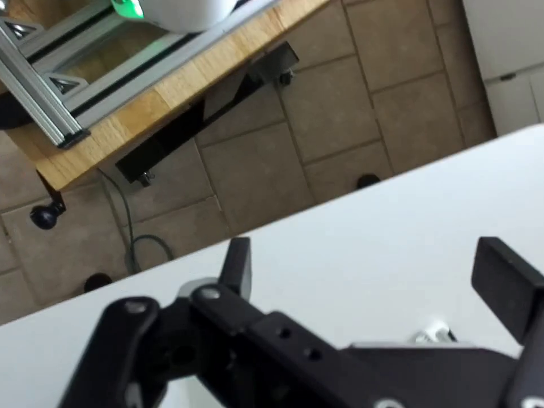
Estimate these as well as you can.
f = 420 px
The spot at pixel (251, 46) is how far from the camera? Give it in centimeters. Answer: 57.6 cm
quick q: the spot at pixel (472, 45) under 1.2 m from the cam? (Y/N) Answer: N
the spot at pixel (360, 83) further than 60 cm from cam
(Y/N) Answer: Y
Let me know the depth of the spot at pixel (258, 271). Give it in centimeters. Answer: 65.4 cm
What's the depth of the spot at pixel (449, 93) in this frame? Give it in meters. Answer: 1.496 m
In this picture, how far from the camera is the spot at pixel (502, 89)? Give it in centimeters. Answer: 139.2 cm
